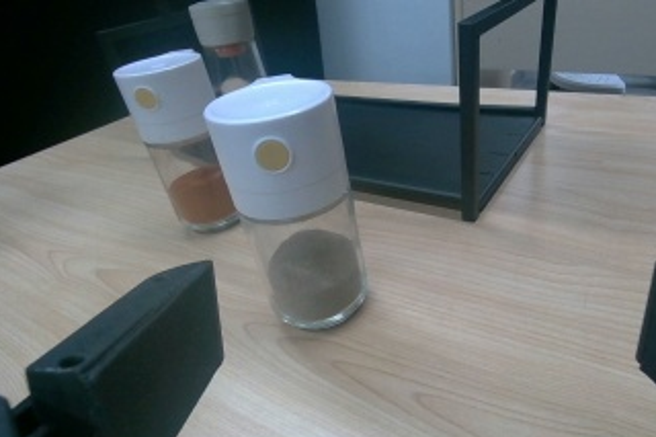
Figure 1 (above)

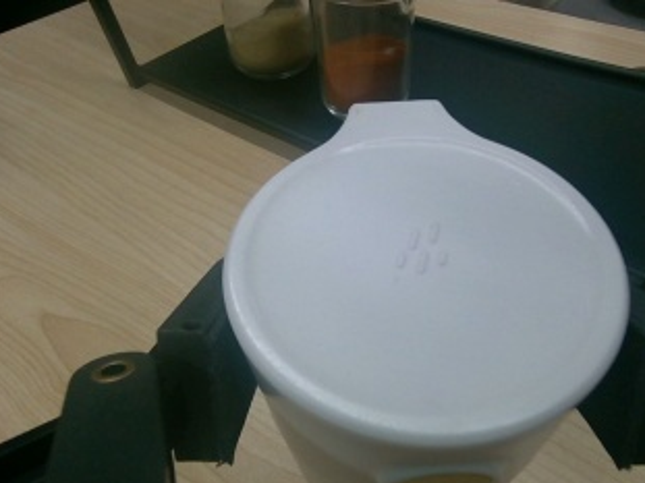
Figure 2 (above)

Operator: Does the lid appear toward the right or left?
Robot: right
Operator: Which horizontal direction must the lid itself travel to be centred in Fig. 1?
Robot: right
